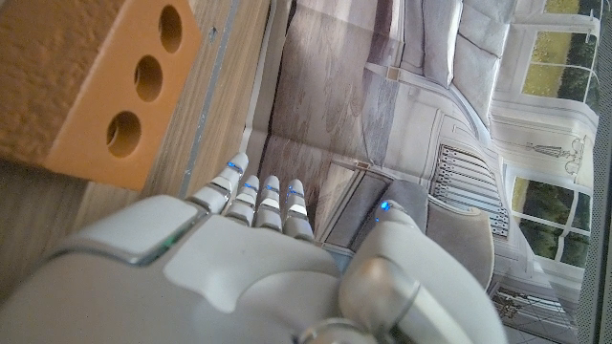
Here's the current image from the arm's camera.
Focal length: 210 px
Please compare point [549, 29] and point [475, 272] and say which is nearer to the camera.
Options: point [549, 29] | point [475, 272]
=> point [475, 272]
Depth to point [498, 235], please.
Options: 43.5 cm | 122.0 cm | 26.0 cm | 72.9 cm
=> 43.5 cm
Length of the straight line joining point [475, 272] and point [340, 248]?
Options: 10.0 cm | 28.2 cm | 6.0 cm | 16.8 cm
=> 28.2 cm
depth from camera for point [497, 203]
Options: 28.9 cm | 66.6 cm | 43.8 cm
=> 43.8 cm
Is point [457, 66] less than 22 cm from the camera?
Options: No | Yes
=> No
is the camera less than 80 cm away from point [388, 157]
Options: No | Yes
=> Yes
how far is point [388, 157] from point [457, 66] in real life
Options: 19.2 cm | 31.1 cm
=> 31.1 cm
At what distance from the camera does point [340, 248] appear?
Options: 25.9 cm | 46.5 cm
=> 46.5 cm
